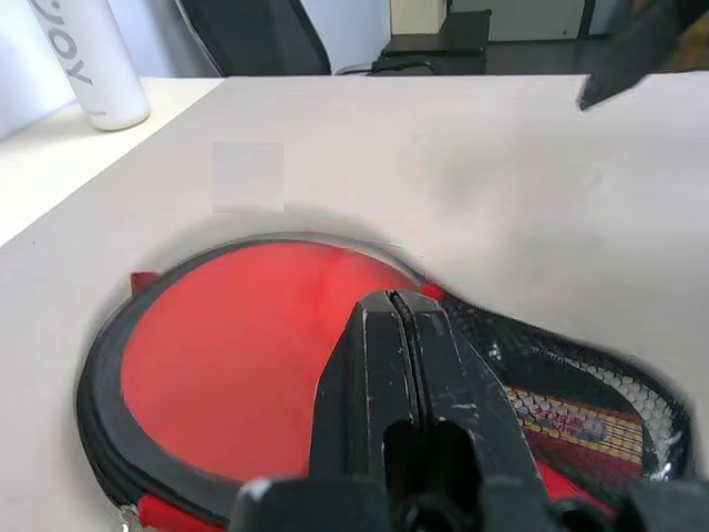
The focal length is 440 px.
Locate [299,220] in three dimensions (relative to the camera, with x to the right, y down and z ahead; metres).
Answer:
(-0.043, -0.038, 0.346)

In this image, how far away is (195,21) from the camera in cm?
79.3

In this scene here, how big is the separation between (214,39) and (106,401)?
82.4 centimetres

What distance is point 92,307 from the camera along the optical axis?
0.294 m

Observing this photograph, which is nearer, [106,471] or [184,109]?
[106,471]

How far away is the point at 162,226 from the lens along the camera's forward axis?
14.29 inches

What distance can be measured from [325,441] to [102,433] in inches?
6.71

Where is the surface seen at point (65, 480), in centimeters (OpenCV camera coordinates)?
(-13.7, 10.1, 20.4)

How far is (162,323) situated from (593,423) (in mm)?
211

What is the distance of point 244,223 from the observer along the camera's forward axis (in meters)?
0.351

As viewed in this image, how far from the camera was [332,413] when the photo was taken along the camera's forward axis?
0.210 feet

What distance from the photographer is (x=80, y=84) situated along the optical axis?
0.537 m

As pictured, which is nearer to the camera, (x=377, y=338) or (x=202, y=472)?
(x=377, y=338)

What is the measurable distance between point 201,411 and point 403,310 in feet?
0.477

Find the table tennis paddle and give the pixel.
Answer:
(558, 415)

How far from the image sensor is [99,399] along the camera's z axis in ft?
0.658

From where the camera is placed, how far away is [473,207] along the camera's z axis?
328 millimetres
